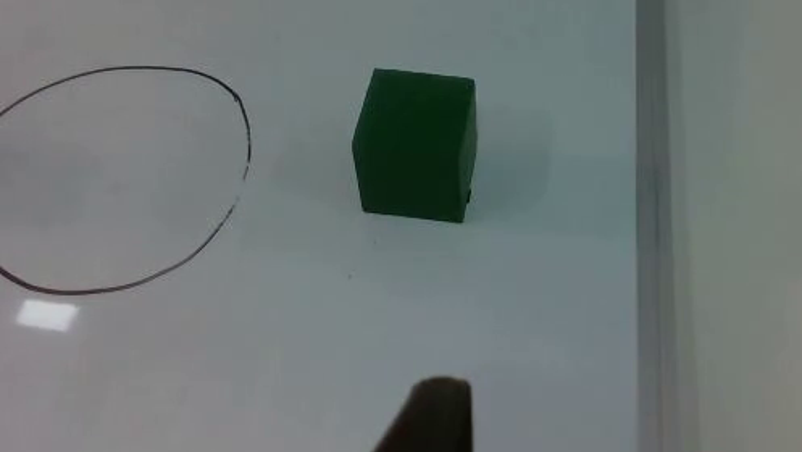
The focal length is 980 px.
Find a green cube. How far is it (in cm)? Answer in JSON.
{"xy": [413, 144], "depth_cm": 43.6}
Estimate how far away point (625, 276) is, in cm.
44.9
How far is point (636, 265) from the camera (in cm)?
45.4
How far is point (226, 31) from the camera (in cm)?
56.1
